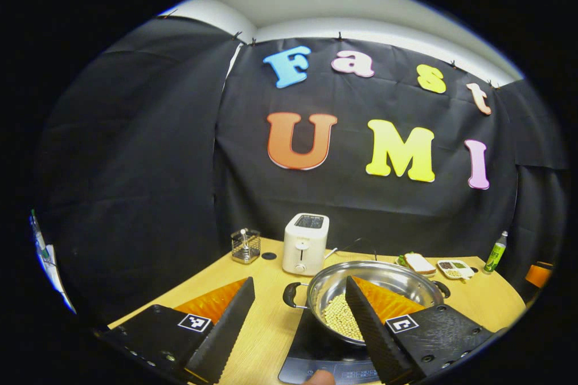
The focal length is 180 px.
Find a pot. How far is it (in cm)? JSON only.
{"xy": [384, 273], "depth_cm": 38.0}
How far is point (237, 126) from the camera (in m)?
0.755
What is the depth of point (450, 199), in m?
0.658
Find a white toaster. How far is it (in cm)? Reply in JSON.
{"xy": [305, 230], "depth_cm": 49.0}
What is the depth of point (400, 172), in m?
0.718
